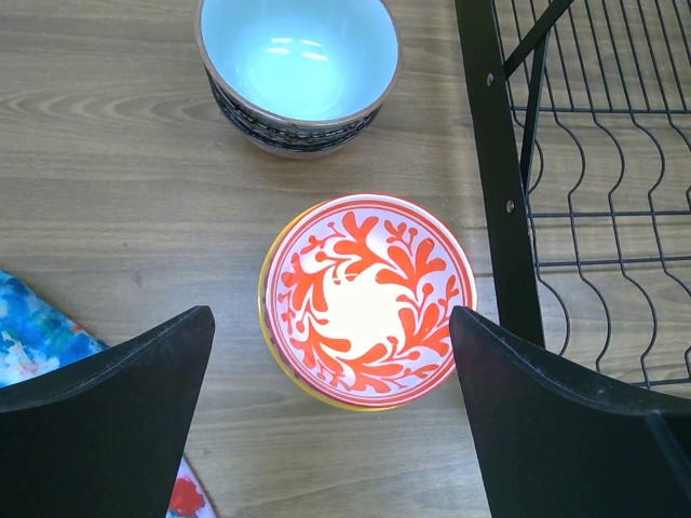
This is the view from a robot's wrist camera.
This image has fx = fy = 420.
### Say whether the mint-green bowl at x=296, y=59 is located less than 45 centimetres from the camera that shot this. (Y/N)
Y

### Looking at this photo, is the red-patterned bowl at x=366, y=298 or the spot at pixel x=597, y=315 farther from where the picture was taken?
the spot at pixel x=597, y=315

### How much farther into the scene does the spot at pixel x=631, y=192 lie than the spot at pixel x=100, y=134? Answer in cm. Roughly is fine. Spell it out.
five centimetres

### Could you check which is nearer to the camera, the spot at pixel x=212, y=241 or the floral cloth at x=43, y=335?
the floral cloth at x=43, y=335

### Tell me how far into the scene the spot at pixel x=404, y=182 sits, measured from the camera. Answer in cm. Roughly is fine. Spell it out.
thirty-three centimetres

